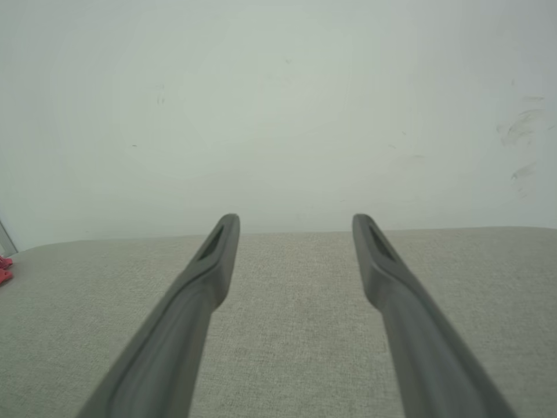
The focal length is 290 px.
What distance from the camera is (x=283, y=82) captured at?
575 millimetres

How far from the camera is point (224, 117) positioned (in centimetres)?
63.1

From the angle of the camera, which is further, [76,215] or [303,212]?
[76,215]

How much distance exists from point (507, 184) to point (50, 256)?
94.8 centimetres

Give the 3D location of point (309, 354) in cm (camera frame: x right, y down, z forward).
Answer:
(2.9, 13.4, 26.1)

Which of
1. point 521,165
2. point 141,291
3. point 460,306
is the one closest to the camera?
point 460,306

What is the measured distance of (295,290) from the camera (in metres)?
0.343

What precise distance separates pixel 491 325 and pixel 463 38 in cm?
48.9

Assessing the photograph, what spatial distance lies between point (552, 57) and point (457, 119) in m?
0.184

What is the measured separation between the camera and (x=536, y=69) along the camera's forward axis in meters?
0.468

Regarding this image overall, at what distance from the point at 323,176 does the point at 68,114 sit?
65.3cm

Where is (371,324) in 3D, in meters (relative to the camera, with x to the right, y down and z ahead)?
(0.093, 0.116, 0.279)

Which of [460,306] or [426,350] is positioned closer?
[426,350]

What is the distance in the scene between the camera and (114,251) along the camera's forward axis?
1.788ft

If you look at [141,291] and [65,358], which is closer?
[65,358]

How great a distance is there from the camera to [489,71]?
0.487 m

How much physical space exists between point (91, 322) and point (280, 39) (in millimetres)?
557

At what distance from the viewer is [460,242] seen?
393 mm

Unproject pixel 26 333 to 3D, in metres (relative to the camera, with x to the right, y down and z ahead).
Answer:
(-0.310, 0.153, 0.351)

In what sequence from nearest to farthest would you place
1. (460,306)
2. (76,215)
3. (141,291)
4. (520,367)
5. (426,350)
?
(426,350)
(520,367)
(460,306)
(141,291)
(76,215)

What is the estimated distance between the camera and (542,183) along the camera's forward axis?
0.542m

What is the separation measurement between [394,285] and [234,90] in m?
0.606

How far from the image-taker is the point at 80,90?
682 millimetres
